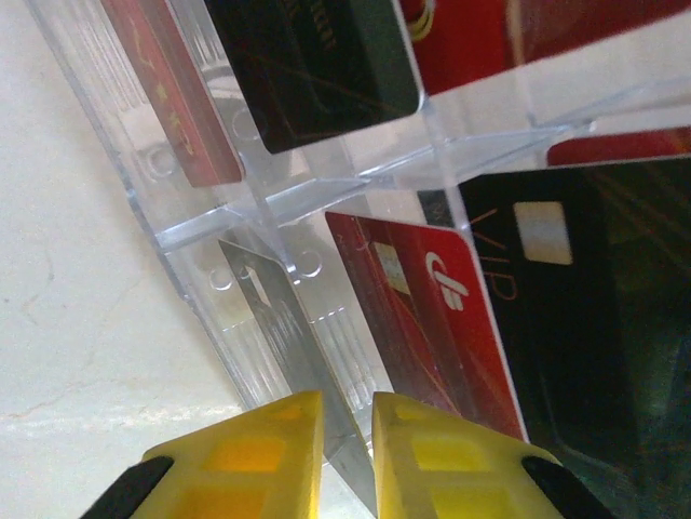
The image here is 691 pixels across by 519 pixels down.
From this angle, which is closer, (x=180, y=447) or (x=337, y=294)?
(x=180, y=447)

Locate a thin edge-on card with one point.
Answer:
[283, 325]

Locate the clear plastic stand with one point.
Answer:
(195,231)

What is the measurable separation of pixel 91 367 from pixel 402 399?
0.096m

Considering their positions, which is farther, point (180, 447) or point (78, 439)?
point (78, 439)

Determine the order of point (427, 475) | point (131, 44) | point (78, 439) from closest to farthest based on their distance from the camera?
point (427, 475), point (131, 44), point (78, 439)

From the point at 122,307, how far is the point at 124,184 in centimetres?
3.6

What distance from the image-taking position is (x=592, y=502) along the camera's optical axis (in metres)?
0.054

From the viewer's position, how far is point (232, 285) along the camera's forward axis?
0.427 feet

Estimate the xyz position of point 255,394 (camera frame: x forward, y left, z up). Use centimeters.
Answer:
(14.1, 2.9, -4.5)

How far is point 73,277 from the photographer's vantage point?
118 millimetres

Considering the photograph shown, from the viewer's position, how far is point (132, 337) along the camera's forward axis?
0.126 metres

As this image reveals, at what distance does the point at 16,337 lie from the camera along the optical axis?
0.118 metres

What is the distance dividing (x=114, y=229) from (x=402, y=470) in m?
0.100

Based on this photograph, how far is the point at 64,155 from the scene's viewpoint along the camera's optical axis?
0.111m

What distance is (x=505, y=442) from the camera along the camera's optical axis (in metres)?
0.069

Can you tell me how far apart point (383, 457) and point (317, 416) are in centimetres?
1.6

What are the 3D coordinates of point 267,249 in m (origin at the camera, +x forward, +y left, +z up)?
(0.125, 0.022, 0.003)

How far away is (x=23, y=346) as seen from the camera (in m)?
0.119
